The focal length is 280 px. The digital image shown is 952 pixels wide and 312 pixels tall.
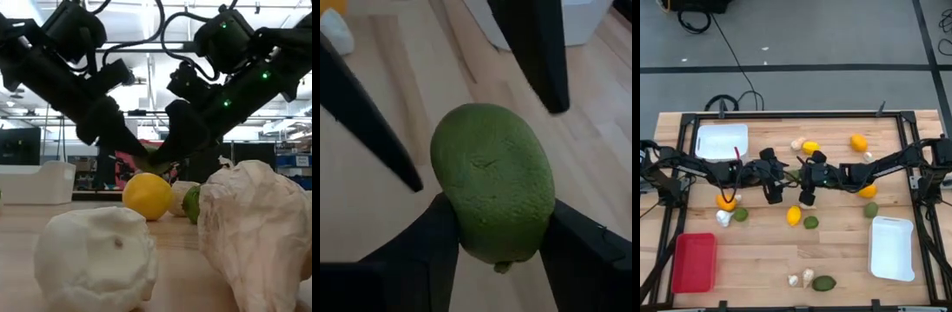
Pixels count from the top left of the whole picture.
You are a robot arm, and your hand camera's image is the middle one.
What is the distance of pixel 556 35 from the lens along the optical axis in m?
0.097

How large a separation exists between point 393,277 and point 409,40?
281mm

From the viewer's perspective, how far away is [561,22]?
0.096 m

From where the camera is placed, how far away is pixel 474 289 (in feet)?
0.509

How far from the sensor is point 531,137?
95mm

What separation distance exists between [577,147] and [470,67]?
124 mm

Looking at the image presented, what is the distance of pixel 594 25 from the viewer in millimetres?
297

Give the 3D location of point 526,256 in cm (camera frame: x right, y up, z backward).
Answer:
(1.7, -3.3, -9.3)

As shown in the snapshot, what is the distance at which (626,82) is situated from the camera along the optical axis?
290 mm

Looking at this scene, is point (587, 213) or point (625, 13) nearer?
point (587, 213)

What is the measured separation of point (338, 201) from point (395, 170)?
0.346ft

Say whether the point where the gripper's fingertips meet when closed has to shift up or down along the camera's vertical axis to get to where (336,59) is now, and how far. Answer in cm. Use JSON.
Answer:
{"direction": "up", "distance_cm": 4.8}

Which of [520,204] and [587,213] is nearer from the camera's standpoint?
[520,204]

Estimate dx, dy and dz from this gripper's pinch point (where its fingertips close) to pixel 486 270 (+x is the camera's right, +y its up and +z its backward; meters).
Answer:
(-0.004, -0.047, -0.053)

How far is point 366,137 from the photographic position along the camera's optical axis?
0.086 m

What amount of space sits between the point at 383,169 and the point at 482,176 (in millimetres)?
122

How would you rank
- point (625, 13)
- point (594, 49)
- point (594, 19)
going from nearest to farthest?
point (594, 19) < point (594, 49) < point (625, 13)

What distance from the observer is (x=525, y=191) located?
0.286ft

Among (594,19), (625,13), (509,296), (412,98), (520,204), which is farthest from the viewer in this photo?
(625,13)

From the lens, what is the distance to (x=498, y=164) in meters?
0.090

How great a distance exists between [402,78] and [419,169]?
0.097 m

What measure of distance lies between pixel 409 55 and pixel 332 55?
0.657 ft

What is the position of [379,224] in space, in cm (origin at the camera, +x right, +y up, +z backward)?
(-5.9, -4.2, -17.0)

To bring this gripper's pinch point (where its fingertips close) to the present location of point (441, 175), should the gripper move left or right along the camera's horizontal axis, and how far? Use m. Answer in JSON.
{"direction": "left", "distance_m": 0.021}

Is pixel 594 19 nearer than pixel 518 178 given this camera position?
No

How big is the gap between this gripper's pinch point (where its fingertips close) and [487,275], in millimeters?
72

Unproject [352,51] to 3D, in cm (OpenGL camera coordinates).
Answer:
(-11.5, 9.7, -26.0)
